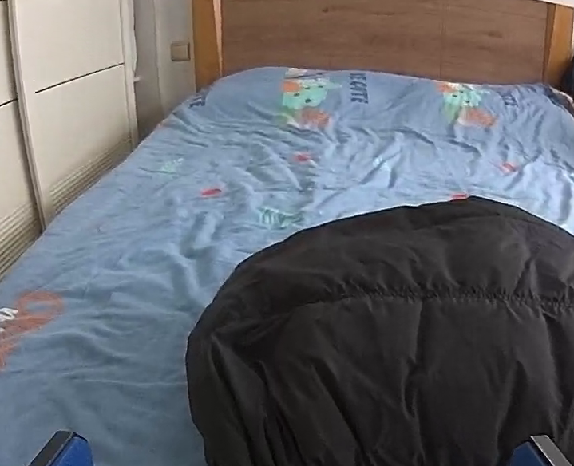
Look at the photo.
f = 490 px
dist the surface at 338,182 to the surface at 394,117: 0.588 m
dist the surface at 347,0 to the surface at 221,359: 1.782 m
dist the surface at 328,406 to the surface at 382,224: 0.235 m
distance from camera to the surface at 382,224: 0.522 m
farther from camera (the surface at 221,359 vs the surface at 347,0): the surface at 347,0
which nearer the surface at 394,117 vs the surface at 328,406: the surface at 328,406
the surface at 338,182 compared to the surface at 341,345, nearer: the surface at 341,345
